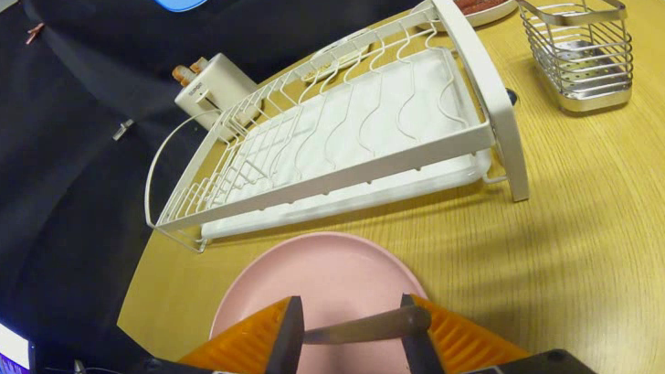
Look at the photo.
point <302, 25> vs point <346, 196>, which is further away point <302, 25>
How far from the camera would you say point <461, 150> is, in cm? 14.6
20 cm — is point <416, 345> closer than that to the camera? yep
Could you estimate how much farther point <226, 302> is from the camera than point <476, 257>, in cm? 8.1
